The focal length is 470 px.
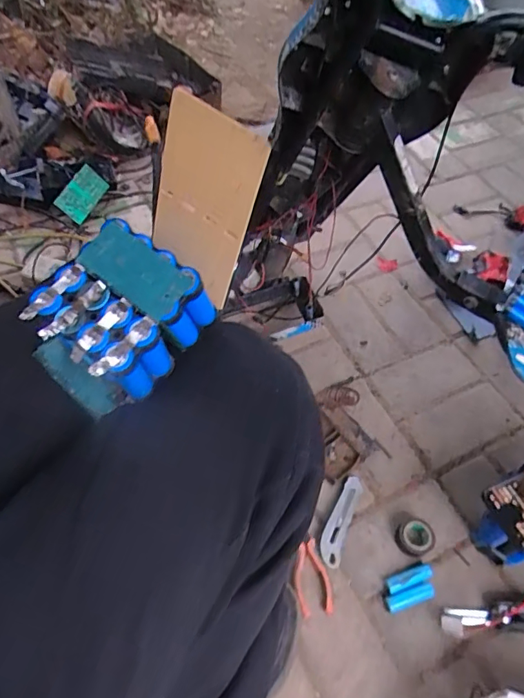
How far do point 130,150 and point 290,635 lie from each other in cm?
105.6

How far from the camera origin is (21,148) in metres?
1.10

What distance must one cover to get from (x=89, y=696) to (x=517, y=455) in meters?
0.69

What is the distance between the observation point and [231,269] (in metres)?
0.31

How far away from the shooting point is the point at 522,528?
1.780ft

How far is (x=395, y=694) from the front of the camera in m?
0.57

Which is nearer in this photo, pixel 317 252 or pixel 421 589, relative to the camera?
pixel 421 589

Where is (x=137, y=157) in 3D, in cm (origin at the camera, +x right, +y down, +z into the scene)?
(-30.1, -46.2, 113.6)

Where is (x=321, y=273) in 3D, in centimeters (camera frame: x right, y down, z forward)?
(12.1, -15.6, 96.9)

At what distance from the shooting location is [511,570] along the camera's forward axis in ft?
2.13

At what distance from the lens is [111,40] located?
1388 millimetres

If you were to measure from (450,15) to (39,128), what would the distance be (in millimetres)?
960

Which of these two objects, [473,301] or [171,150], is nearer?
[171,150]

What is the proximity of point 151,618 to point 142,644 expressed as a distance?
0.01 m

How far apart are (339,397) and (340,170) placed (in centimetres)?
35.3

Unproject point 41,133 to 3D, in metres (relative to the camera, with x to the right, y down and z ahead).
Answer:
(-0.527, -0.516, 1.128)

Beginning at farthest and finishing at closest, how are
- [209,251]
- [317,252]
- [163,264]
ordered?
1. [317,252]
2. [209,251]
3. [163,264]

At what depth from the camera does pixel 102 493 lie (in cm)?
31.6

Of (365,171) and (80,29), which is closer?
(365,171)

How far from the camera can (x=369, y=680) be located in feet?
1.89

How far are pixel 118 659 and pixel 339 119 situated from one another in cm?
62.5

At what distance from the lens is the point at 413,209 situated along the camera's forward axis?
2.158ft

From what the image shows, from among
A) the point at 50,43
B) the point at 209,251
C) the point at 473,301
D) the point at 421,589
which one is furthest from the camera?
the point at 50,43
